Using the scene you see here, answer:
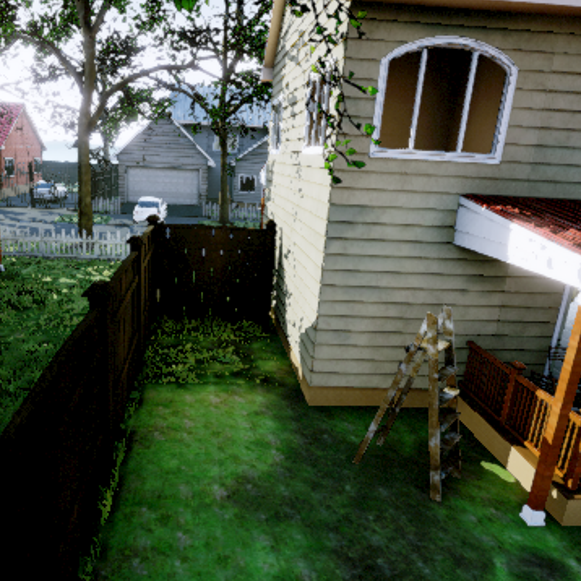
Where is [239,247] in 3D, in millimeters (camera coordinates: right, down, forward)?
(-1271, -1008, 12416)

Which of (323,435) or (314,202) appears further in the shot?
(314,202)

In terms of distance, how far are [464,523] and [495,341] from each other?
144 inches

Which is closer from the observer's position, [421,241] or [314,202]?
[421,241]

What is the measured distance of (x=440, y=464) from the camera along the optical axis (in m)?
6.55

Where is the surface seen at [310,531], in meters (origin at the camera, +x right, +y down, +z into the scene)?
(0.21, 2.73, 5.78)

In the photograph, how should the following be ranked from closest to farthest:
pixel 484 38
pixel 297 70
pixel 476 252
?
pixel 484 38 < pixel 476 252 < pixel 297 70

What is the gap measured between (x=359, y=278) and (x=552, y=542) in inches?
168

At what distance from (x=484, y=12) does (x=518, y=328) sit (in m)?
4.81

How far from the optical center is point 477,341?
29.7 feet

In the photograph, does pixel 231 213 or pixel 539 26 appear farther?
pixel 231 213

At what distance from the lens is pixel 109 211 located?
33.2 meters

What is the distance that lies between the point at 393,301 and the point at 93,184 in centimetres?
3137

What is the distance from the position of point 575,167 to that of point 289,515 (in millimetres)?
6703

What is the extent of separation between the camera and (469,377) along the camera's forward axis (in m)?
8.95

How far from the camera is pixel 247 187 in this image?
135 feet

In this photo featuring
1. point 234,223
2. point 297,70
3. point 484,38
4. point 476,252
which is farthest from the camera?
point 234,223

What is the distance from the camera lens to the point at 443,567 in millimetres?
5516

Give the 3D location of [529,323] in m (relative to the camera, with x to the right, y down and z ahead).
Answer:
(3.91, 0.58, 9.12)

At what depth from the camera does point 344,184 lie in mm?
8002

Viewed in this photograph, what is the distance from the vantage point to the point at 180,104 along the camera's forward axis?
43054 mm

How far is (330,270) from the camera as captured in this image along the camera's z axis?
8317 mm

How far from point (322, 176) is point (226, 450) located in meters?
4.53
